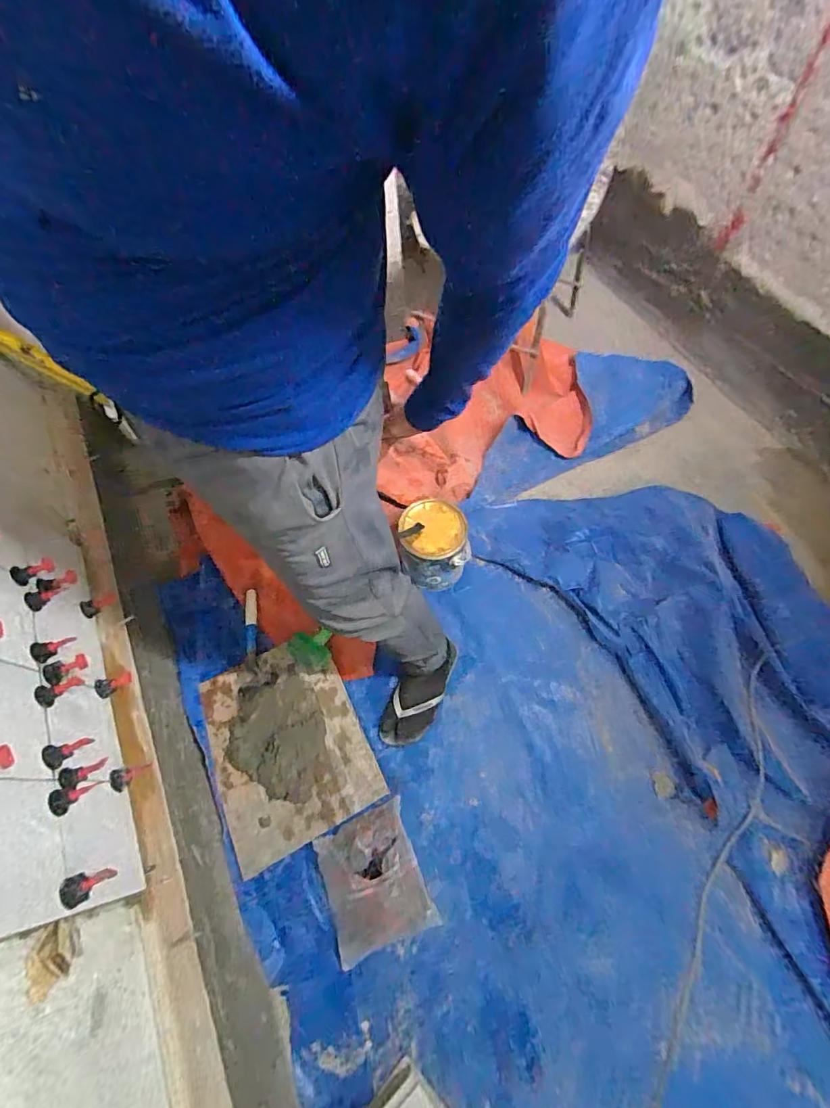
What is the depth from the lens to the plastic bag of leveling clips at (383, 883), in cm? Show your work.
Opposite edges: (352, 818), (394, 943)
Physical size across the line of sight ≈ 26.9 cm
Size in the image = √((394 − 352)² + (943 − 818)²) = 132 px
Focal length ≈ 470 px
Depth = focal length × physical size / size in the image = 470 × 26.9 / 132 = 95.8 cm
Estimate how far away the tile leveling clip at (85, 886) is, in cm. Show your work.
Opposite edges: (65, 909), (114, 868)
Physical size across the line of sight ≈ 7.4 cm
Size in the image = √((114 − 65)² + (909 − 868)²) = 64 px
Depth = focal length × physical size / size in the image = 470 × 7.4 / 64 = 54.3 cm
